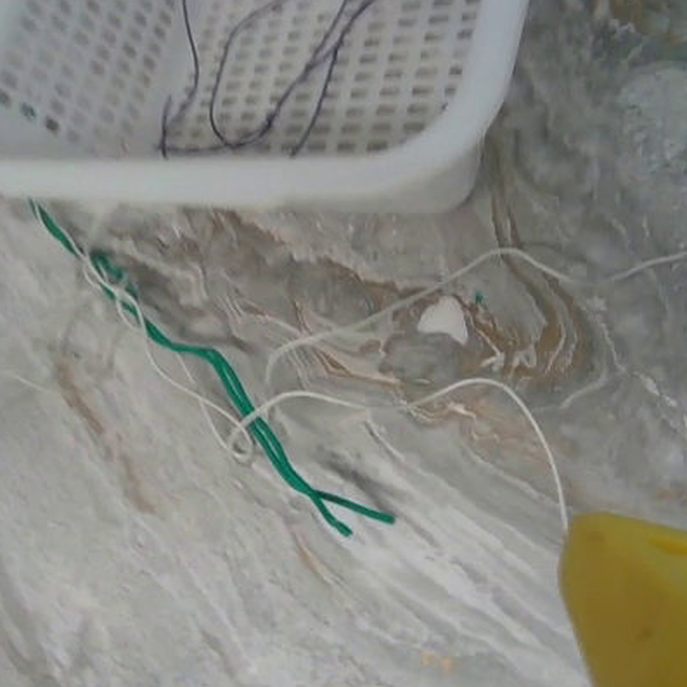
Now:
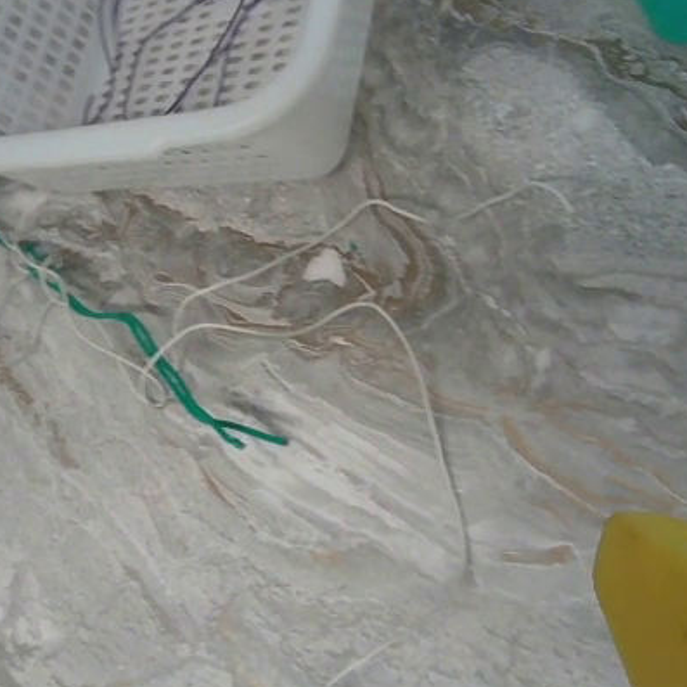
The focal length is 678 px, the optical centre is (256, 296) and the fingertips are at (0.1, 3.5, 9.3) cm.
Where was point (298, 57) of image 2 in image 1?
[448, 115]
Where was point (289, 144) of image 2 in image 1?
[419, 197]
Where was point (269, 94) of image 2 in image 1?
[406, 151]
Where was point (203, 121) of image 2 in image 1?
[327, 173]
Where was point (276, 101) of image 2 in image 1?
[417, 165]
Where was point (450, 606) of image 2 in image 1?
out of view
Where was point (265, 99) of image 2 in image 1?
[403, 158]
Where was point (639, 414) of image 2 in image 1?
out of view
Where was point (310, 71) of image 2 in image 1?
[464, 141]
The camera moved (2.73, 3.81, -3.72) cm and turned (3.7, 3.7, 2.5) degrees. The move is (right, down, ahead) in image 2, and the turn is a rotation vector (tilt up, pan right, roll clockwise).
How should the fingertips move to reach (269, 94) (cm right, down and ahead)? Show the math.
Match in image 1: (406, 151)
Lens distortion: small
Corrected for the turn = (406, 151) rotated by (-3.7, -3.7, -2.5) degrees = (354, 192)
Disparity in y = 192 - 94 = 98 px
Pixels from centre = 192 - 296 = -104 px
Depth = (focal length * move down - pixels from centre * move ahead) / disparity = (678 * 3.81 - (-104) * (-3.72)) / 98 = (2583.18 - 386.88) / 98 = 2196.3 / 98 = 22.4 cm
Right of the camera = (x - centre x) * depth / focal length = (269 - 256) * 22.4 / 678 = 0.4 cm
Down from the camera = (y - centre y) * depth / focal length = (94 - 296) * 22.4 / 678 = -6.7 cm
From the fingertips = (right, down, depth) - fingertips = (0.4, -6.7, 22.4) - (0.1, 3.5, 9.3) = (0.3, -10.2, 13.1) cm
Would the fingertips close on that exact spot? no
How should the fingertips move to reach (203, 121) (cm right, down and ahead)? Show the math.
Match in image 1: (327, 173)
Lens distortion: small
Corrected for the turn = (327, 173) rotated by (-3.7, -3.7, -2.5) degrees = (278, 216)
Disparity in y = 216 - 121 = 95 px
Pixels from centre = 216 - 296 = -80 px
Depth = (focal length * move down - pixels from centre * move ahead) / disparity = (678 * 3.81 - (-80) * (-3.72)) / 95 = (2583.18 - 297.6) / 95 = 2285.58 / 95 = 24.1 cm
Right of the camera = (x - centre x) * depth / focal length = (203 - 256) * 24.1 / 678 = -1.9 cm
Down from the camera = (y - centre y) * depth / focal length = (121 - 296) * 24.1 / 678 = -6.2 cm
From the fingertips = (right, down, depth) - fingertips = (-1.9, -6.2, 24.1) - (0.1, 3.5, 9.3) = (-2.0, -9.7, 14.8) cm
Would the fingertips close on that exact spot? no
